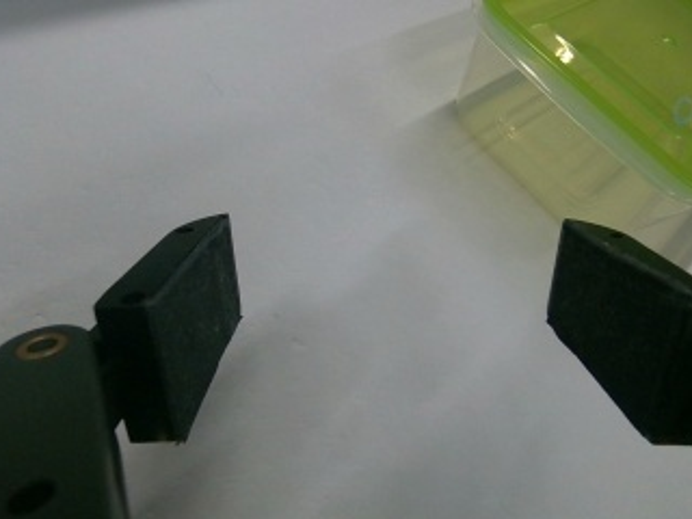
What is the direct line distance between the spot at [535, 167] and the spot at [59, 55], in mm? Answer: 174 millimetres
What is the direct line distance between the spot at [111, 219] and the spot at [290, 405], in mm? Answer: 71 millimetres
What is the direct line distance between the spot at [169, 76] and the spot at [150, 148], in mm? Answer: 33 millimetres
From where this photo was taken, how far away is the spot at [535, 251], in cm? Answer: About 16.8 centimetres.
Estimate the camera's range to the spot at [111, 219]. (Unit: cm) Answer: Looks like 13.2 centimetres.
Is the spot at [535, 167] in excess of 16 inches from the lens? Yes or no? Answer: no
